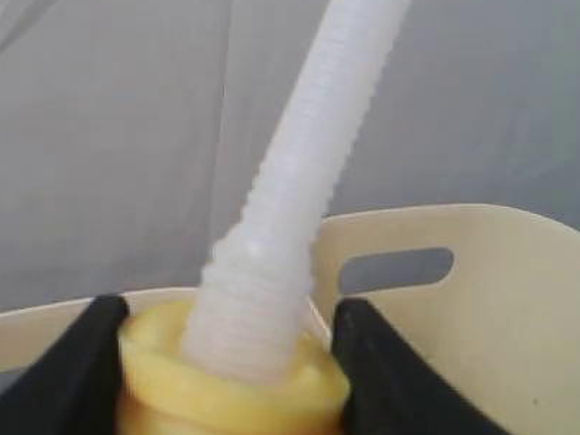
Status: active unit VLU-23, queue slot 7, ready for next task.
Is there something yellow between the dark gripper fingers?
Yes, there is
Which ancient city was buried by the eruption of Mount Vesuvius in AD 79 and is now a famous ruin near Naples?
The city was Pompeii.
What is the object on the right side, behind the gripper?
A cream-coloured bin
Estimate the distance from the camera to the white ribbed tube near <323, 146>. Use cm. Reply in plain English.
12.2 centimetres, roughly.
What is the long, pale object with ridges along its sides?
A white ribbed tube
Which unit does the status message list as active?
VLU-23
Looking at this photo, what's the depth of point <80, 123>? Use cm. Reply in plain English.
The camera is 40.5 centimetres from point <80, 123>.
